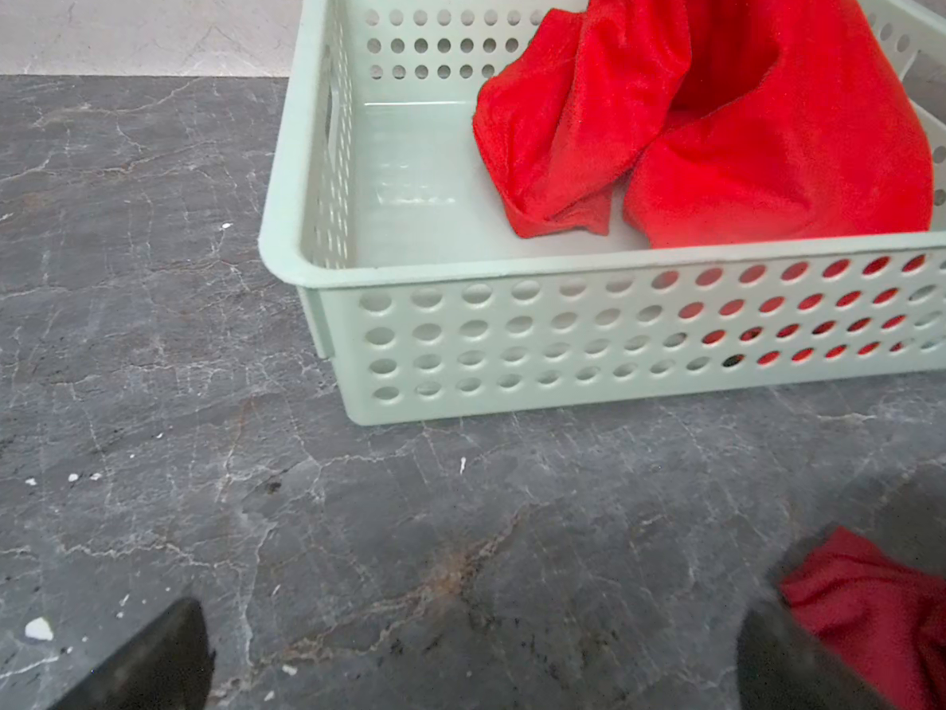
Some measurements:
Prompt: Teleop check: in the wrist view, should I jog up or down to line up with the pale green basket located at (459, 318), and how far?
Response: up by 1.3 cm

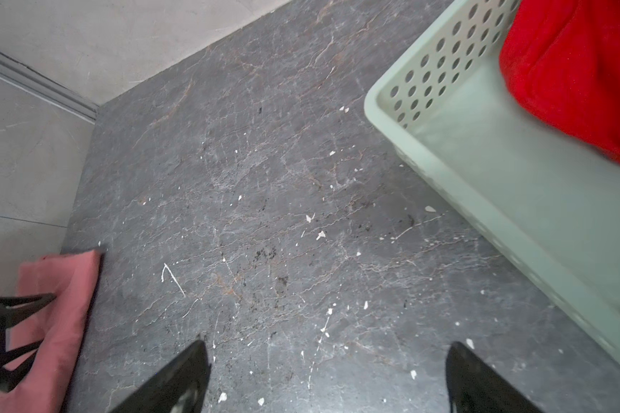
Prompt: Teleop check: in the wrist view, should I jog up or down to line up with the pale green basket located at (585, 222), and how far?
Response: up by 0.3 cm

